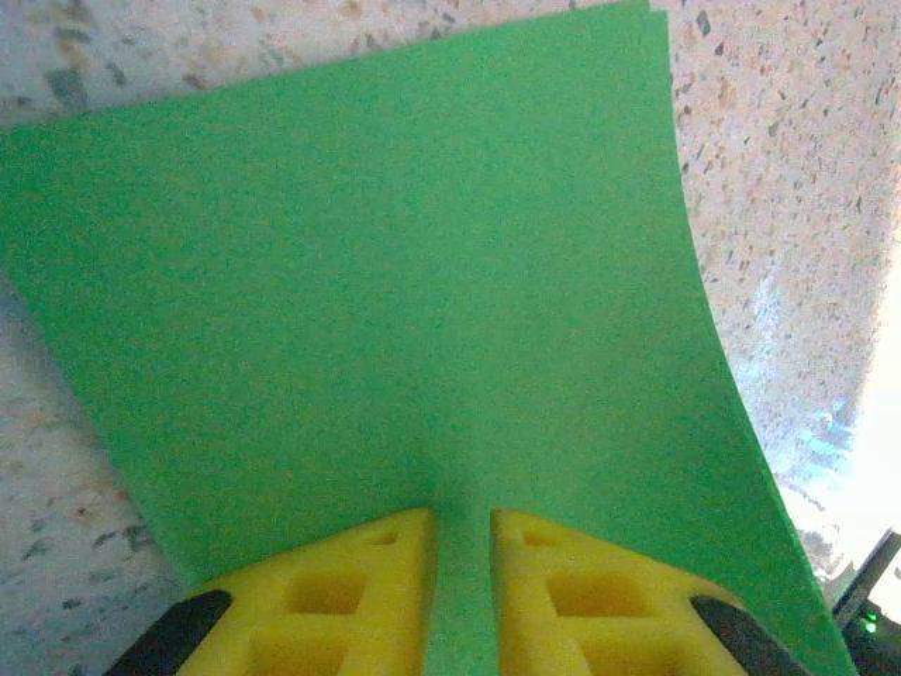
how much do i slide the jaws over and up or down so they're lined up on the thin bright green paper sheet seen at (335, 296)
1.5 centimetres left, 4.6 centimetres up.
